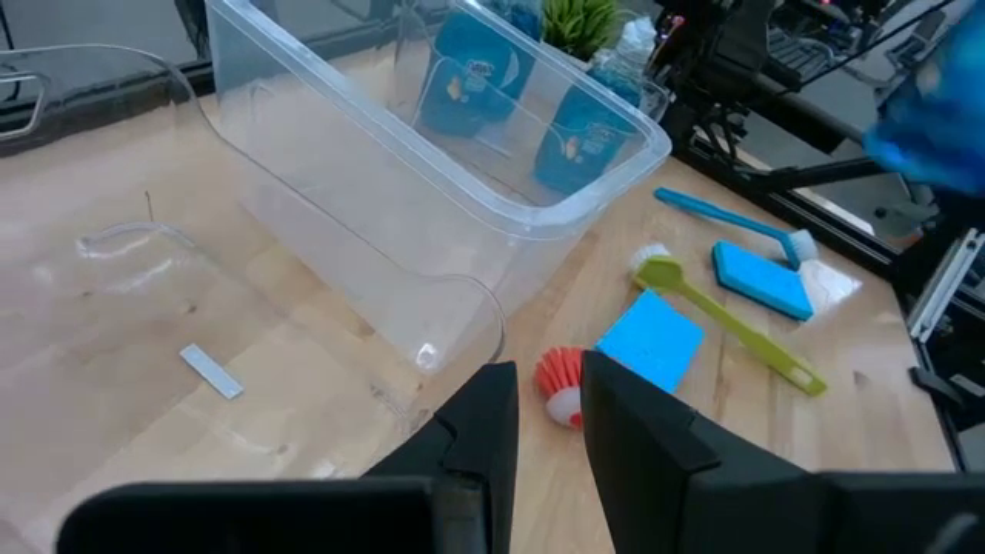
the sponge at (651, 340) horizontal side vs hand - Right.
remaining stroke from the fingertips to the sponge at (651, 340) - 0.25 m.
